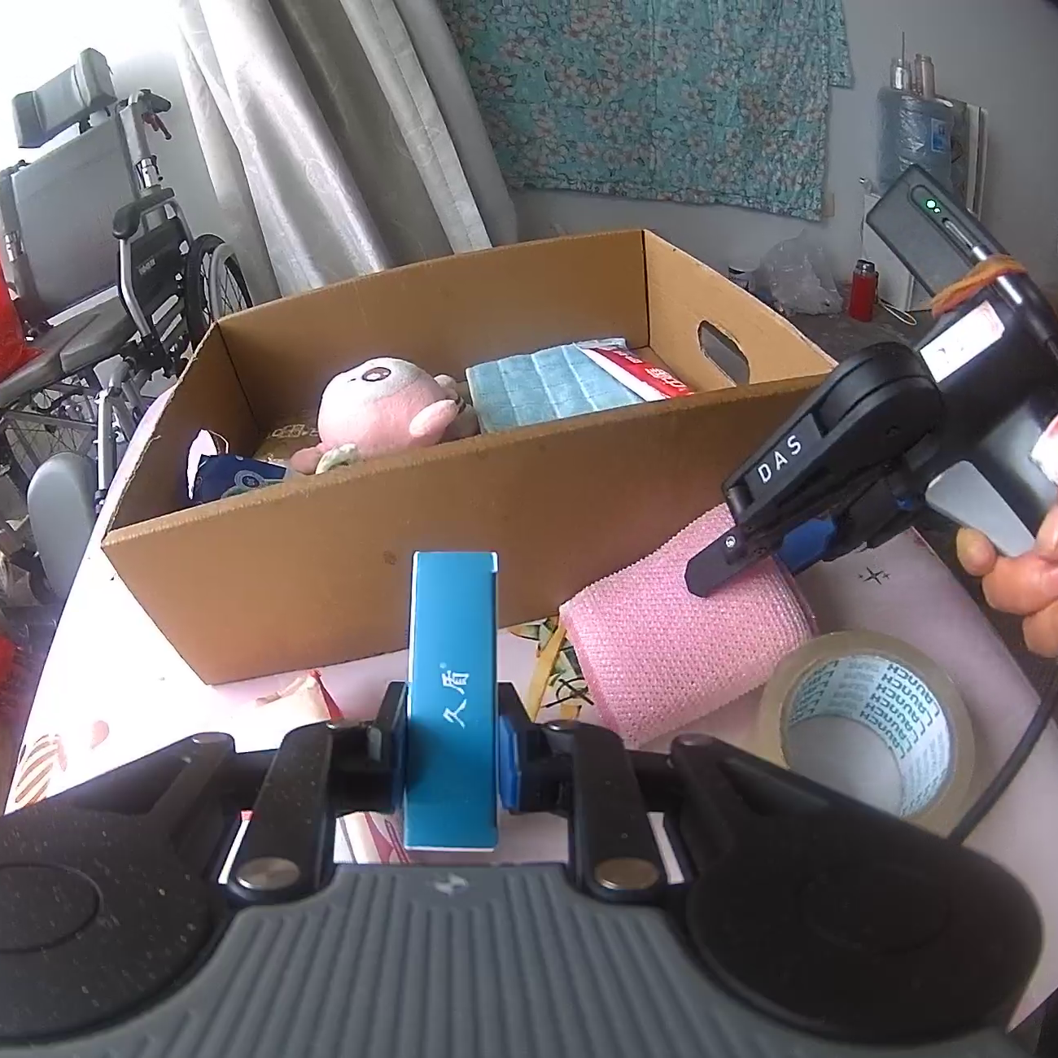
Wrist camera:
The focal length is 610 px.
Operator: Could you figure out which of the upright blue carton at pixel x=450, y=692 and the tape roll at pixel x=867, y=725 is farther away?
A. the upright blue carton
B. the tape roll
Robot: B
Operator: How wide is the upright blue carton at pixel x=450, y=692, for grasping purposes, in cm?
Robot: 1.9 centimetres
